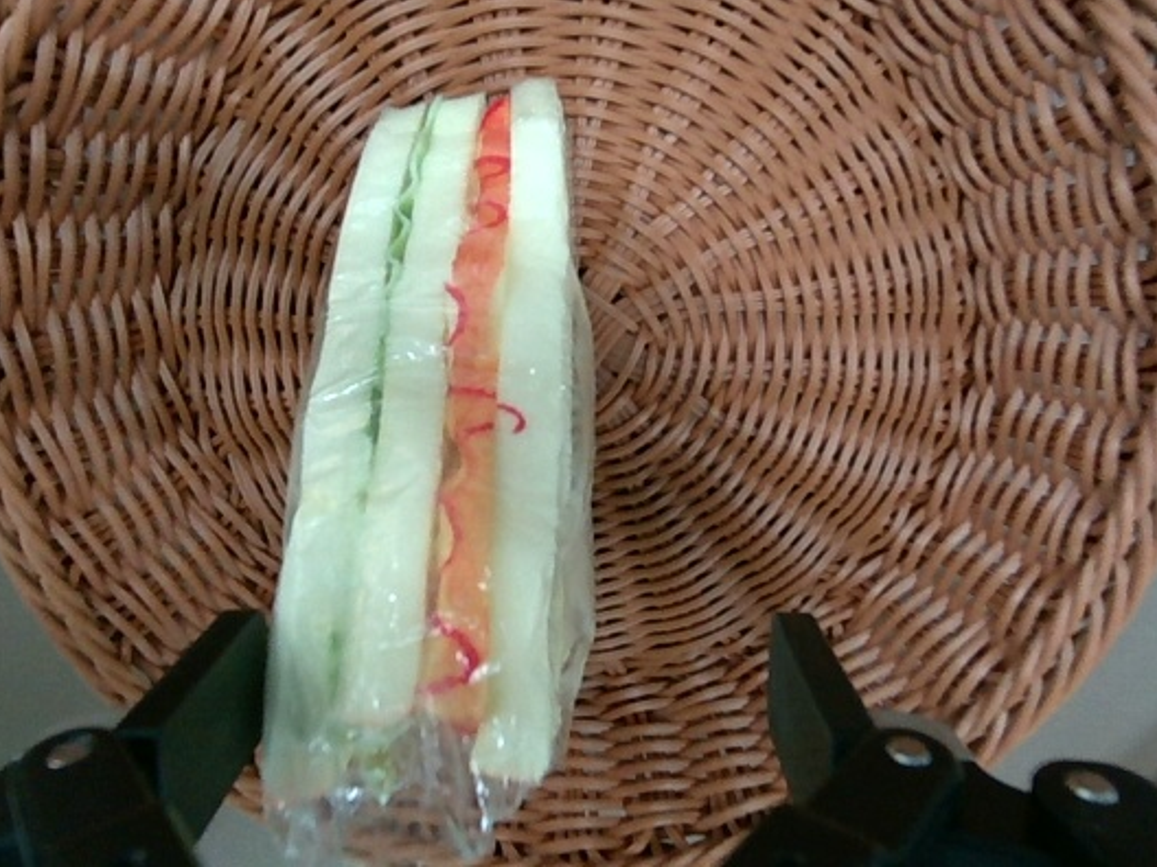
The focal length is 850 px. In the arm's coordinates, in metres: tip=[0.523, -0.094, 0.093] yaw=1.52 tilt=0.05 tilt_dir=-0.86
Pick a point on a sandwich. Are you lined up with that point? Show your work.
Sandwich: at (441, 474)
Going straight down, the gripper lands at: (525, 624)
Offset right in the image ~ -0.014 m
Offset up in the image ~ 0.033 m
Image right, in the arm's axes = (cos(yaw), sin(yaw)) = (cos(1.52), sin(1.52)) = (0.051, 0.999)
Image up, in the arm's axes = (-sin(yaw), cos(yaw)) = (-0.999, 0.051)
Move = offset right * image right + offset up * image up = -0.014 * (0.051, 0.999) + 0.033 * (-0.999, 0.051) = (-0.034, -0.012) m
Target = tip + move = (0.523, -0.094) + (-0.034, -0.012) = (0.489, -0.106) m
Length of the move = sqrt((-0.034)**2 + (-0.012)**2) = 0.036 m
Lined up (within 0.02 m)? 0.036 >= 0.02, so no
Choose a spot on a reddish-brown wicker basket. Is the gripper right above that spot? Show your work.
Reddish-brown wicker basket: at (934, 255)
Going straight down, the gripper lands at: (525, 624)
Offset right in the image ~ 0.102 m
Offset up in the image ~ 0.064 m
Image right, in the arm's axes = (cos(yaw), sin(yaw)) = (cos(1.52), sin(1.52)) = (0.051, 0.999)
Image up, in the arm's axes = (-sin(yaw), cos(yaw)) = (-0.999, 0.051)
Move = offset right * image right + offset up * image up = 0.102 * (0.051, 0.999) + 0.064 * (-0.999, 0.051) = (-0.059, 0.105) m
Target = tip + move = (0.523, -0.094) + (-0.059, 0.105) = (0.464, 0.011) m
Length of the move = sqrt((-0.059)**2 + 0.105**2) = 0.120 m
Lined up (within 0.02 m)? 0.120 >= 0.02, so no
